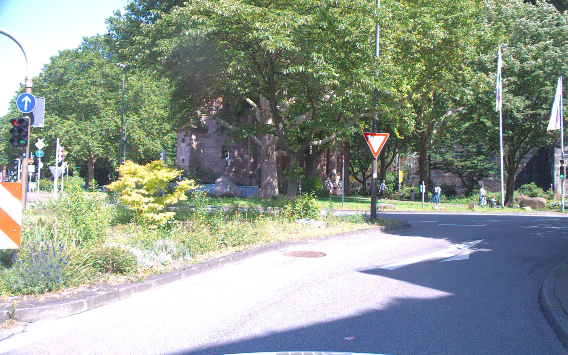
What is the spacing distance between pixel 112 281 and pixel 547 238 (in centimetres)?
1057

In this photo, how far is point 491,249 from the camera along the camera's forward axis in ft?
33.6

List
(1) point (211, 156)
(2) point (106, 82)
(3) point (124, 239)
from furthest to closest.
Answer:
(2) point (106, 82)
(1) point (211, 156)
(3) point (124, 239)

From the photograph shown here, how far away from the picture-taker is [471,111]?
4502cm

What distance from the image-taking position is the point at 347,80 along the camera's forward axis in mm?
11814

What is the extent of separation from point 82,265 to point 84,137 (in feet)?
212

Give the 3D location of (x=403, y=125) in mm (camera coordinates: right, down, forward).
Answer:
(8949, -3658, 37155)

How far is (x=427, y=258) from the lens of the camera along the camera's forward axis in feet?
29.7

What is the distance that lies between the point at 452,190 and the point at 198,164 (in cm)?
4576

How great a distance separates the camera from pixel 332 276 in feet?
24.5

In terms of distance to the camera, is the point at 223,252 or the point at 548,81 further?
the point at 548,81

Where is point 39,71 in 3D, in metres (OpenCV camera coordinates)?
(-35.08, -13.84, 67.18)

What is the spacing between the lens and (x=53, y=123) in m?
66.4

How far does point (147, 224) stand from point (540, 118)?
3925 centimetres

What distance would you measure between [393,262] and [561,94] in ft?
117

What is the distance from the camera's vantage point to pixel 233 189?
1305 inches

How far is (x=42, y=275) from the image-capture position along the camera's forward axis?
18.3 ft

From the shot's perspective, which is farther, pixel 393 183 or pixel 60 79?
pixel 393 183

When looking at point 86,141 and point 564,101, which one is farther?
point 86,141

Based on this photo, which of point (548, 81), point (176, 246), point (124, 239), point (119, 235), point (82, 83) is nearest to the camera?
point (176, 246)

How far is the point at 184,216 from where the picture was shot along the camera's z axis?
11.9 m

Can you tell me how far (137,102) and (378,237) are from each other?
66.5m

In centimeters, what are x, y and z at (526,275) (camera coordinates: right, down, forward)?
(380, 153, 763)
